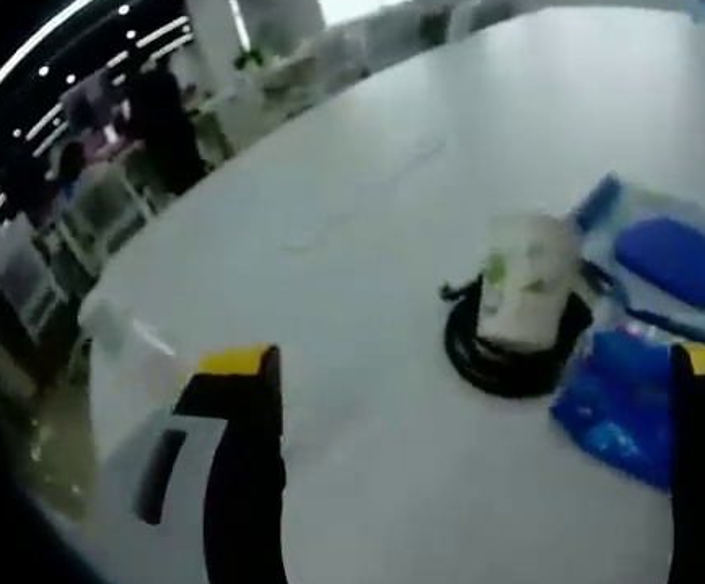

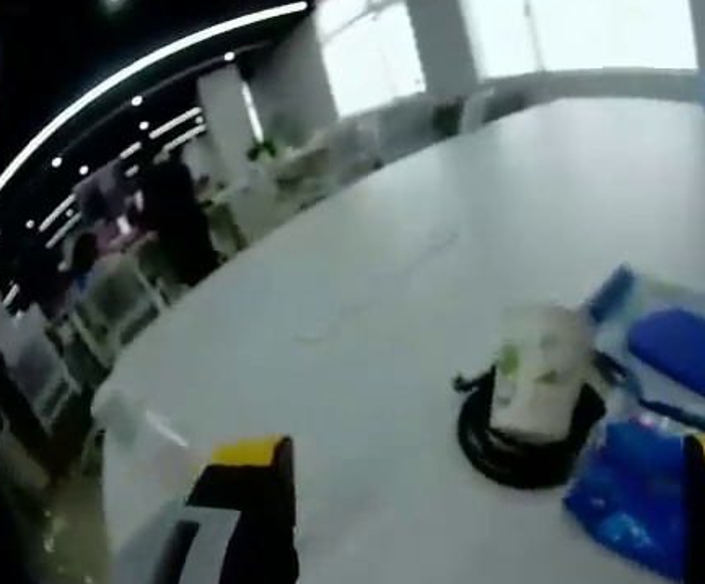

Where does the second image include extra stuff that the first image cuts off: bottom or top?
top

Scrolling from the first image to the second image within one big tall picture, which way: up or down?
up

